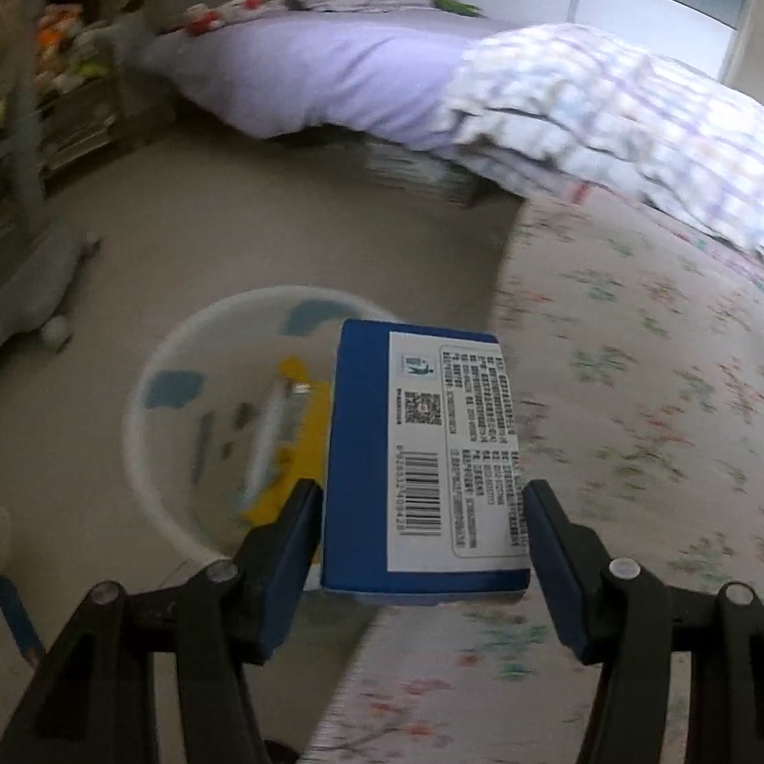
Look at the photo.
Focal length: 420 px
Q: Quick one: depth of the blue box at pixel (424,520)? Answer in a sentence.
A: From where the picture was taken, the blue box at pixel (424,520) is about 108 mm away.
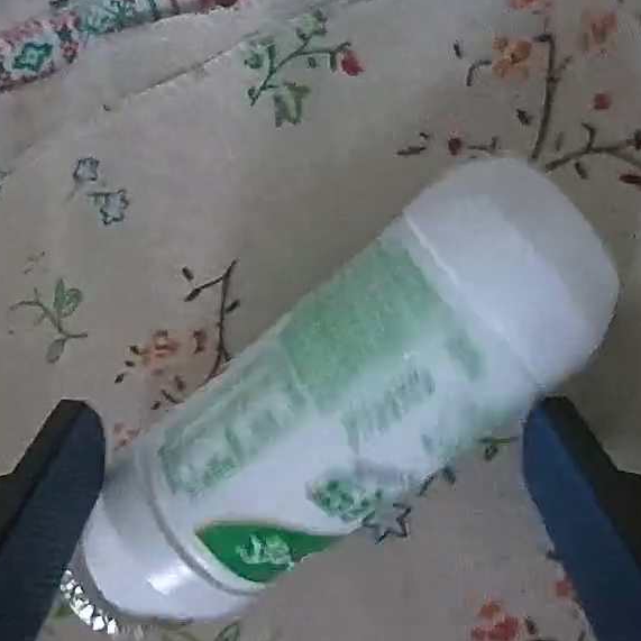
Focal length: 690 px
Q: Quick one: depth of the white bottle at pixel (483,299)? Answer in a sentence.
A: From where the picture was taken, the white bottle at pixel (483,299) is about 97 mm away.
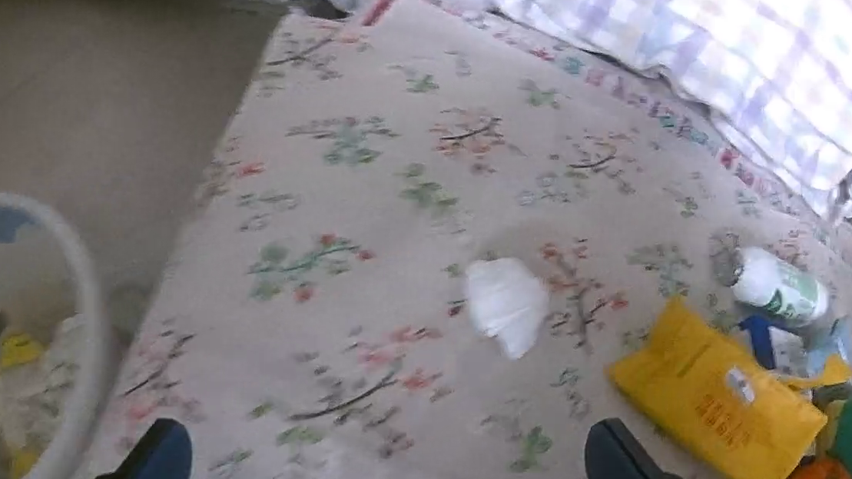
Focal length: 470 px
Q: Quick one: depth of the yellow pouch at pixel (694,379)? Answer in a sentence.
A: From where the picture was taken, the yellow pouch at pixel (694,379) is about 194 mm away.
